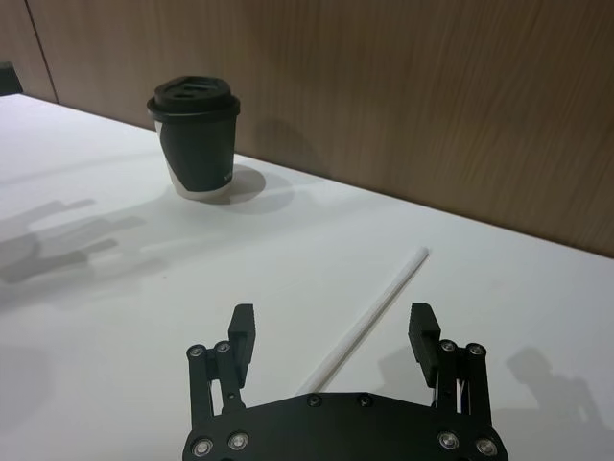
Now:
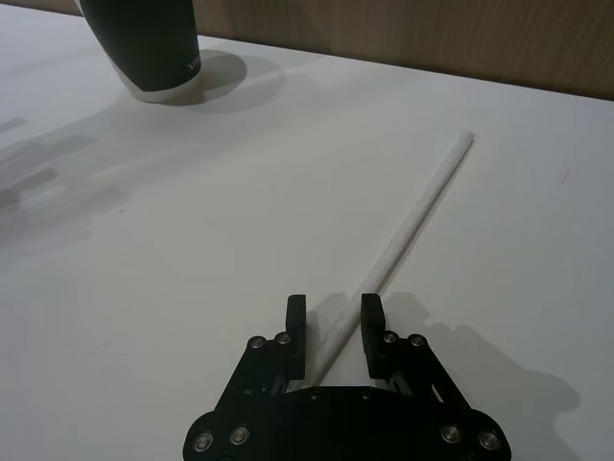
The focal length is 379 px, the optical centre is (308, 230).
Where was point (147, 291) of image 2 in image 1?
[179, 335]
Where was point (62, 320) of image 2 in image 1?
[114, 349]
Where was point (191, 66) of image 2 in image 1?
[226, 178]
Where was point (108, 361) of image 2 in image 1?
[147, 381]
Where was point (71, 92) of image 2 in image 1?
[130, 184]
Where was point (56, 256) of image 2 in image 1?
[112, 303]
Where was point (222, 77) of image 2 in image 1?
[246, 186]
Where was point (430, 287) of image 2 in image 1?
[385, 354]
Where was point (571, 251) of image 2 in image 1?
[490, 339]
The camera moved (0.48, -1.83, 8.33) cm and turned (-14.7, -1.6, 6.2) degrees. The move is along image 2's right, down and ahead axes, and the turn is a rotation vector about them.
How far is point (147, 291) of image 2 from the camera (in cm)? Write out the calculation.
Same point in image 1: (179, 335)
Lens distortion: small
Without the rotation = (179, 335) rotated by (14.7, 1.6, -6.2) degrees = (202, 247)
Shift in x = 202 - 147 = 55 px
Pixels from centre = 202 - 308 = -106 px
Depth = (focal length * move right - pixels from centre * move ahead) / shift = (379 * 0.48 - (-106) * 8.33) / 55 = (181.92 - (-882.98)) / 55 = 1064.9 / 55 = 19.4 cm
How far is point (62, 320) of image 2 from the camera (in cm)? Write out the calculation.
Same point in image 1: (114, 349)
Lens distortion: small
Without the rotation = (114, 349) rotated by (14.7, 1.6, -6.2) degrees = (145, 266)
Shift in x = 145 - 62 = 83 px
Pixels from centre = 145 - 308 = -163 px
Depth = (focal length * move right - pixels from centre * move ahead) / shift = (379 * 0.48 - (-163) * 8.33) / 83 = (181.92 - (-1357.79)) / 83 = 1539.71 / 83 = 18.6 cm
